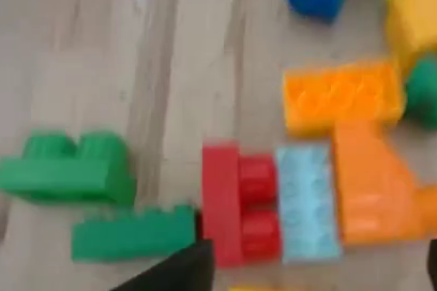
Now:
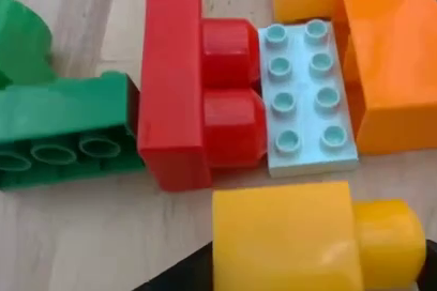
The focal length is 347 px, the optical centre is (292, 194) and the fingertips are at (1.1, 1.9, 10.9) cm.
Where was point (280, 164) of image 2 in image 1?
[290, 257]
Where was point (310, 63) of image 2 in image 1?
[311, 183]
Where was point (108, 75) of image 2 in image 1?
[181, 210]
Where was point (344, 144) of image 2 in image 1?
[332, 246]
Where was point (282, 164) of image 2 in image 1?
[291, 258]
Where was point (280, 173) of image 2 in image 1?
[290, 260]
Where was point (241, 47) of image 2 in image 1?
[264, 178]
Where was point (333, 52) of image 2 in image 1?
[329, 173]
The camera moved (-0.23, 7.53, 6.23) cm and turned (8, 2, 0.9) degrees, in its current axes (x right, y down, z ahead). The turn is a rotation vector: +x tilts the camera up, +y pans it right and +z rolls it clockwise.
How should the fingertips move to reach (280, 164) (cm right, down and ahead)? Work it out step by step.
In image 1: (290, 257)
Lens distortion: small
Corrected for the turn = (290, 257) rotated by (-8, -2, -0.9) degrees = (279, 309)
Disparity in y = 309 − 164 = 145 px
Pixels from centre = 309 − 194 = 115 px
Depth = (focal length × move down − pixels from centre × move ahead) ÷ disparity = (347 × 7.53 − 115 × 6.23) ÷ 145 = (2612.91 − 716.45) ÷ 145 = 1896.46 ÷ 145 = 13.1 cm
Right of the camera = (x − centre x) × depth ÷ focal length = (280 − 292) × 13.1 ÷ 347 = -0.5 cm
Down from the camera = (y − centre y) × depth ÷ focal length = (164 − 194) × 13.1 ÷ 347 = -1.1 cm
From the fingertips = (right, down, depth) − fingertips = (-0.5, -1.1, 13.1) − (1.1, 1.9, 10.9) = (-1.6, -3.0, 2.2) cm
Is that point where the fingertips would close? no
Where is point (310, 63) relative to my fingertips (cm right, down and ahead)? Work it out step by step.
In image 1: (311, 183)
Lens distortion: small
Corrected for the turn = (311, 183) rotated by (-8, -2, -0.9) degrees = (299, 231)
Disparity in y = 231 − 63 = 168 px
Pixels from centre = 231 − 194 = 37 px
Depth = (focal length × move down − pixels from centre × move ahead) ÷ disparity = (347 × 7.53 − 37 × 6.23) ÷ 168 = (2612.91 − 230.51) ÷ 168 = 2382.4 ÷ 168 = 14.2 cm
Right of the camera = (x − centre x) × depth ÷ focal length = (310 − 292) × 14.2 ÷ 347 = 0.7 cm
Down from the camera = (y − centre y) × depth ÷ focal length = (63 − 194) × 14.2 ÷ 347 = -5.4 cm
From the fingertips = (right, down, depth) − fingertips = (0.7, -5.4, 14.2) − (1.1, 1.9, 10.9) = (-0.4, -7.3, 3.3) cm
Is that point where the fingertips would close? no
